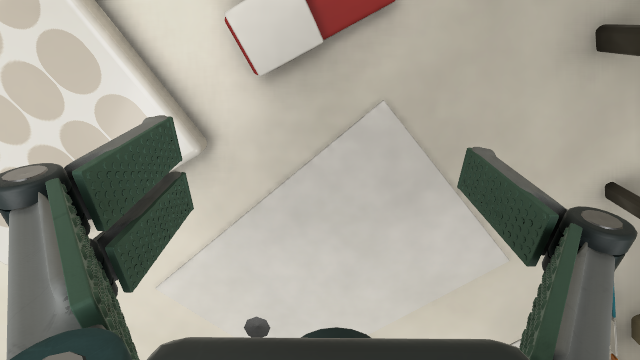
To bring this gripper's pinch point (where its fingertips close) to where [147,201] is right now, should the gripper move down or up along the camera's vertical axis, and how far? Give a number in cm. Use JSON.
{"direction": "down", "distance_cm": 1.8}

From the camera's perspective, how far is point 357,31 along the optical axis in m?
0.25

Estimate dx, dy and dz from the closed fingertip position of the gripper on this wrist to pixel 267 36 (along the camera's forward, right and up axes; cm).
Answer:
(5.5, -4.3, 10.4)

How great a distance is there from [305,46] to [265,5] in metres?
0.04

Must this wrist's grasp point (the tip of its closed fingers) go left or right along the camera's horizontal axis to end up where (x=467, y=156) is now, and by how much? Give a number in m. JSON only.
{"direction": "right", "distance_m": 0.082}

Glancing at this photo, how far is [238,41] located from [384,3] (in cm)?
11.8

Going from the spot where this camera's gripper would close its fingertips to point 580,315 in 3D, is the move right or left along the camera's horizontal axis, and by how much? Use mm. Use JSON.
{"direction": "right", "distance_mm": 68}

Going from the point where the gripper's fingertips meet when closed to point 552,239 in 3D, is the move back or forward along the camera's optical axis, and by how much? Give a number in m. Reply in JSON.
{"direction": "back", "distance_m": 0.054}

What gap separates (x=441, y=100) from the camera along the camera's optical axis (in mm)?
281

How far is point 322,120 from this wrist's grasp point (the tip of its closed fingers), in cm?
12.6

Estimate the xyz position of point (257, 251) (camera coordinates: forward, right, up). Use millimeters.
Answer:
(367, -78, -89)

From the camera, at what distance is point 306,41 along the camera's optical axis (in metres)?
0.23

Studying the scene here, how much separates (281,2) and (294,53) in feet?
0.12

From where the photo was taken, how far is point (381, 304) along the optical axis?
41.2cm

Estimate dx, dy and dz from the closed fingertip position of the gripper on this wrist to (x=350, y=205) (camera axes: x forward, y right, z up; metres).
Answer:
(0.159, 0.033, -0.037)

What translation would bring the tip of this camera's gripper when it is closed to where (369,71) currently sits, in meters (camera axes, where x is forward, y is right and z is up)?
(0.094, 0.043, 0.091)

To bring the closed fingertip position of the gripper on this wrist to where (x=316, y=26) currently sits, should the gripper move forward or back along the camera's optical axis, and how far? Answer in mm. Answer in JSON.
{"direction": "forward", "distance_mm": 52}

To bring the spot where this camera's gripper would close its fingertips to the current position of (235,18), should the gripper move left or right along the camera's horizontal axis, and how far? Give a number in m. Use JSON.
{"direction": "left", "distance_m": 0.066}

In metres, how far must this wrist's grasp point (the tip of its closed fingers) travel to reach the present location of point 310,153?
0.13

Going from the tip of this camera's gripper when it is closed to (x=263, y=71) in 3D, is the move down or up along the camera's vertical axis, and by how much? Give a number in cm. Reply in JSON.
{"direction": "up", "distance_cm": 8.1}
